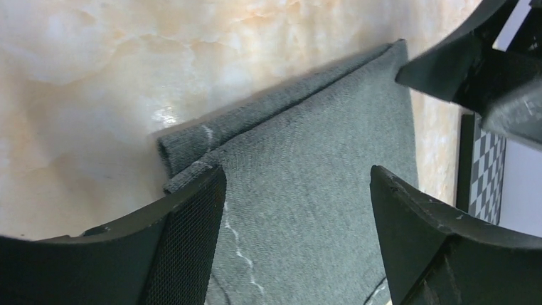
**Question:** Distance of the cloth at <298, 255> from the gripper fingertips? In m, please. Answer in a sentence.
**Answer:** The separation between the fingertips and the cloth at <298, 255> measures 0.104 m.

